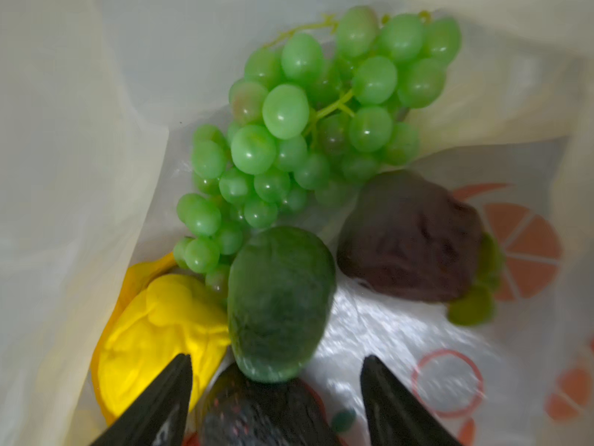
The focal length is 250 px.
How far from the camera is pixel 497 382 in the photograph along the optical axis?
0.458 ft

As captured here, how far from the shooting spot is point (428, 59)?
110mm

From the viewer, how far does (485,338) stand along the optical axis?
0.139 metres

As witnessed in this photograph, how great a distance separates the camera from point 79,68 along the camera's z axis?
18.8cm

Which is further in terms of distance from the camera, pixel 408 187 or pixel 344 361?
pixel 344 361

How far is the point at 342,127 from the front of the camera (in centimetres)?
12.3

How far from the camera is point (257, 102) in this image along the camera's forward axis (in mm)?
103

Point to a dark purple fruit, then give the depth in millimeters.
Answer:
(410,239), 96 millimeters

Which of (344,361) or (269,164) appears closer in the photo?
(269,164)

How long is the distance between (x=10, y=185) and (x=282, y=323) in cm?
27.6

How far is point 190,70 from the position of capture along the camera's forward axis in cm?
17.1

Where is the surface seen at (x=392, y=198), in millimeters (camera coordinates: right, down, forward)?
(36, -9, 99)

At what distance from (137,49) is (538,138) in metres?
0.258

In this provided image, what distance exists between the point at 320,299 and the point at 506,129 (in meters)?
0.128

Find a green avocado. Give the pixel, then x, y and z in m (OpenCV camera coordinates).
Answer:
[280, 305], at (-0.008, 0.034, 0.108)

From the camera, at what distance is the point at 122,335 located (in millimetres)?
117

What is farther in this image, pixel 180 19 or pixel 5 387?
pixel 5 387

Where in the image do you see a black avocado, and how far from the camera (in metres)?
(267, 417), 0.118 metres

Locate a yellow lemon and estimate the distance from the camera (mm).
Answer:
[160,328], 118 mm

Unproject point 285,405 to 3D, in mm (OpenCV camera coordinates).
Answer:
(-6, 86, 125)

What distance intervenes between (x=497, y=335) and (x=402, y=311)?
4.6 cm
